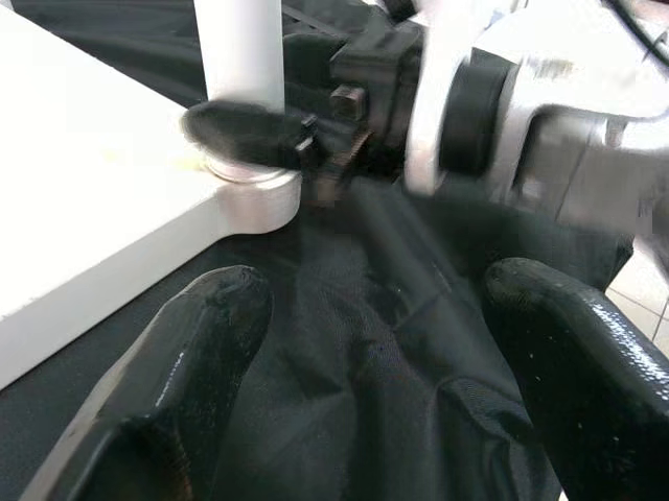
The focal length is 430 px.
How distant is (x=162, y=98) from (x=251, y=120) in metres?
0.12

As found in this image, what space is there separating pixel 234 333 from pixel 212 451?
2.0 centimetres

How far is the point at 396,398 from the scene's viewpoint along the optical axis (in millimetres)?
168

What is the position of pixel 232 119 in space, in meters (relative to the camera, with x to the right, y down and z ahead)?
(-0.043, -0.053, 0.173)

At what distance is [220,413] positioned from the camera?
0.07m

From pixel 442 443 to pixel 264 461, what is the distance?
65mm

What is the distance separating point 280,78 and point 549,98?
11.4 cm

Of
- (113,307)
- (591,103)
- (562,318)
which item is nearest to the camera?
(562,318)

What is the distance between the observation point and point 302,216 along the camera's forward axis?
0.785 ft

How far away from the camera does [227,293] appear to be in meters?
0.08

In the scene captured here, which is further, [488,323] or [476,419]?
[476,419]

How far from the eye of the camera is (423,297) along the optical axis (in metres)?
0.21

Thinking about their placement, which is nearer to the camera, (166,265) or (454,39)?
(454,39)

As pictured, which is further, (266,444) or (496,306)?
(266,444)

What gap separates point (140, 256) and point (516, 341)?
154 millimetres

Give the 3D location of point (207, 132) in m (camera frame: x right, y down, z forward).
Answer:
(-0.055, -0.050, 0.179)

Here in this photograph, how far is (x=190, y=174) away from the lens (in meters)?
0.21

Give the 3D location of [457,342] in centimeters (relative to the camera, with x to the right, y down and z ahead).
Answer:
(5.3, 4.1, 18.9)

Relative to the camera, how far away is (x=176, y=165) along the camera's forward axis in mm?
211

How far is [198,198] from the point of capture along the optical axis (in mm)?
195

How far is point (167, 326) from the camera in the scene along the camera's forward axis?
0.07 metres

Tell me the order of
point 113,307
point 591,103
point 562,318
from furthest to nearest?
1. point 113,307
2. point 591,103
3. point 562,318

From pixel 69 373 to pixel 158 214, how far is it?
0.07m
